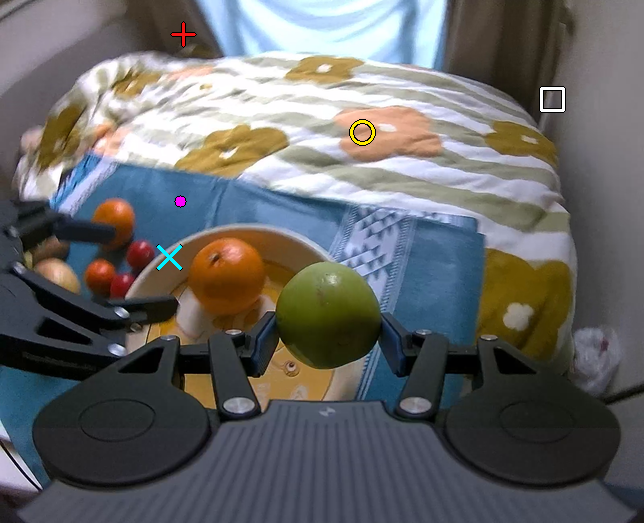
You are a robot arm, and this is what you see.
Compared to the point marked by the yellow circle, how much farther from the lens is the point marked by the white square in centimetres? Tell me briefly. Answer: 12.8cm behind.
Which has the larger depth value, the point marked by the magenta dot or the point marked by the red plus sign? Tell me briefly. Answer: The point marked by the red plus sign is further.
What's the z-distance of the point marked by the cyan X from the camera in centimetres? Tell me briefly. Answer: About 24.1cm from the camera.
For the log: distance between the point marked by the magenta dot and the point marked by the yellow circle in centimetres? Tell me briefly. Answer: They're about 51.6cm apart.
